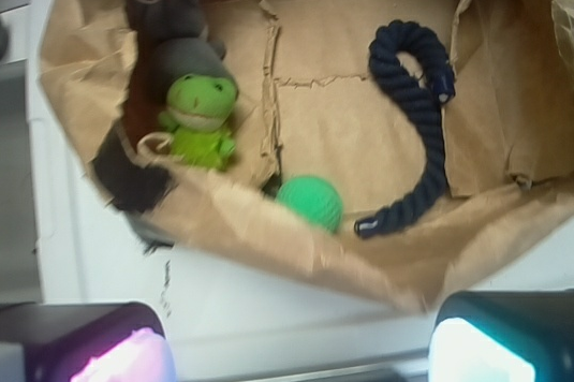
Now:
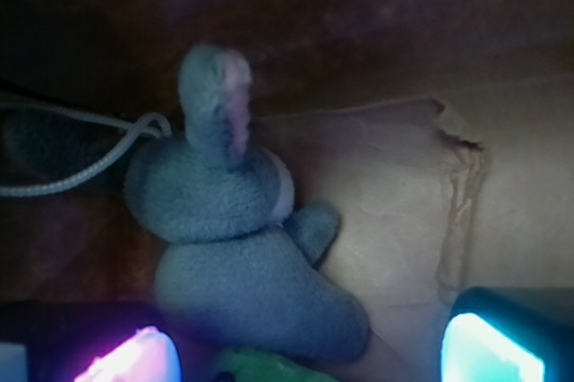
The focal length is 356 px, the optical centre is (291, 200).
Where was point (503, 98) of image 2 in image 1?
[287, 5]
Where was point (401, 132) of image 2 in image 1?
[249, 14]
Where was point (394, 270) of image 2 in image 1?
[247, 67]
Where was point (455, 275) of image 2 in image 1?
[269, 67]
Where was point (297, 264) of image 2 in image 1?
[212, 50]
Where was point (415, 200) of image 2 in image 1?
[255, 40]
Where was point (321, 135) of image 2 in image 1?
[217, 15]
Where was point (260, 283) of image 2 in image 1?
[200, 51]
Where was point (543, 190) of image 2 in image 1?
[300, 37]
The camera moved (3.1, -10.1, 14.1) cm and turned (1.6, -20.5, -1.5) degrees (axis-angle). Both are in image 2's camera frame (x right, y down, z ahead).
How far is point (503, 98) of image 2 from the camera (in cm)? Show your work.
Same point in image 1: (287, 5)
Lens distortion: too large to triangulate
Estimated depth: about 8.9 cm
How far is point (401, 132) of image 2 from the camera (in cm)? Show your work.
Same point in image 1: (249, 14)
Lens distortion: small
With the camera's turn undone = (249, 14) rotated by (-1.6, 20.5, 1.5) degrees = (383, 23)
Shift in y = 23 - 132 = -109 px
Pixels from centre = 23 - 200 = -177 px
Depth = (focal length * move down - pixels from centre * move ahead) / shift = (356 * (-10.1) - (-177) * 14.1) / (-109) = (-3595.6 - (-2495.7)) / (-109) = -1099.9 / (-109) = 10.1 cm
